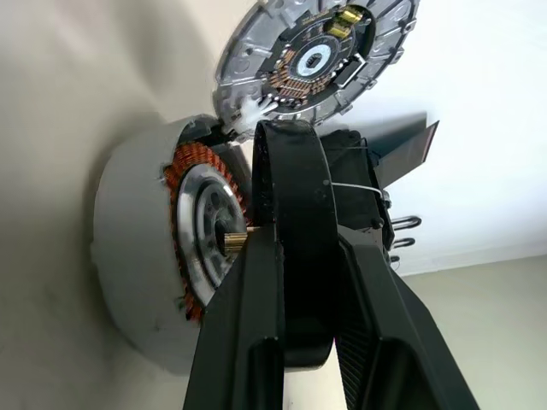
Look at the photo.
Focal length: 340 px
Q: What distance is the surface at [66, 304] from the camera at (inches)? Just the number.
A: 3.5
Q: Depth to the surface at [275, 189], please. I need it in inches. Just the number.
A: 3.2
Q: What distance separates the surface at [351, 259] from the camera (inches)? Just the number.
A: 2.8
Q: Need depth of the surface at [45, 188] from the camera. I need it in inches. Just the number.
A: 3.6
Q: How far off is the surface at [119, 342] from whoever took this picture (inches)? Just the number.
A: 4.1
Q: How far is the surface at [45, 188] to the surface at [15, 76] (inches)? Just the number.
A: 1.2
